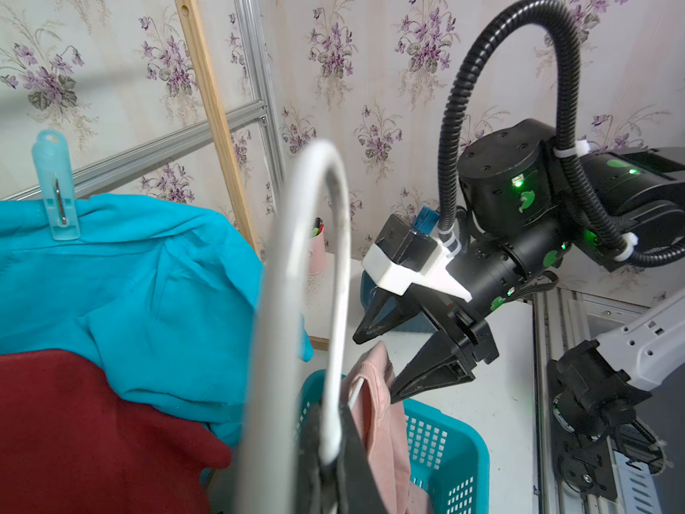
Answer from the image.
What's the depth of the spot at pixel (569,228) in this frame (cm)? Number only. 22.8
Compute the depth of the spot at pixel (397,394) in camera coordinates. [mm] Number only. 245
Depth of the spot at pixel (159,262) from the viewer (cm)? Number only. 20.2
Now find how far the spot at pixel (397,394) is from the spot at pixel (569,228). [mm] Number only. 181
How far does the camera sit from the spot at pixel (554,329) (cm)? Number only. 64.2
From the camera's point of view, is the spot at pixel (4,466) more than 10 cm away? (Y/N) Y
